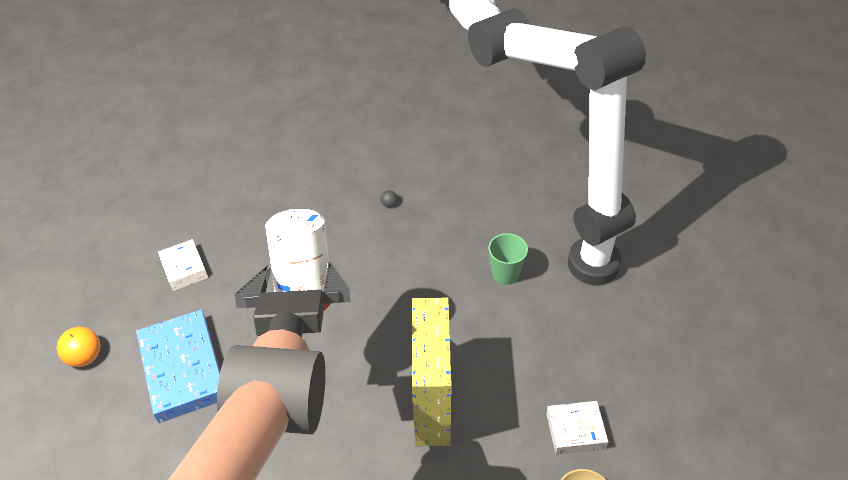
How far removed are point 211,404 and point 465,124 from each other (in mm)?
856

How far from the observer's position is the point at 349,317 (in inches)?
58.75

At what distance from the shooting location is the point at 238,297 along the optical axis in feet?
3.562

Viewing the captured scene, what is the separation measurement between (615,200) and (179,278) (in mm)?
832

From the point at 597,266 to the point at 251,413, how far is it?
87.2cm

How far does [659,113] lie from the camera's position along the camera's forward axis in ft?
6.052

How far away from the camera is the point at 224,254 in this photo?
1596mm

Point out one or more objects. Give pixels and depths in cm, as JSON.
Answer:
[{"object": "cup", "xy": [507, 252], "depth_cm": 154.2}, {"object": "jar", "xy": [298, 250], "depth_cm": 112.5}]

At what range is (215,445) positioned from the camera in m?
0.777

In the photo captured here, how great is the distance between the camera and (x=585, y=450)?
131.0cm

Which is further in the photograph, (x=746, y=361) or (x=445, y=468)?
(x=746, y=361)

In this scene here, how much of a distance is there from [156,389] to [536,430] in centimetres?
65.6

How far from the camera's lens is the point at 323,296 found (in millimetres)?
1084

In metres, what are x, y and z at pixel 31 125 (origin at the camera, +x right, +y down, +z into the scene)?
(-0.923, -0.269, 1.857)

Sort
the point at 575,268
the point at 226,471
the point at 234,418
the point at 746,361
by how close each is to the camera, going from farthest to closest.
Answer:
1. the point at 575,268
2. the point at 746,361
3. the point at 234,418
4. the point at 226,471

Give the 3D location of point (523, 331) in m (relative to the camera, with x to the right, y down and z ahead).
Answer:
(0.185, 0.170, 1.465)

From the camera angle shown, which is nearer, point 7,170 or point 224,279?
point 224,279

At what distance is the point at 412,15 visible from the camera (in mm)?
2112
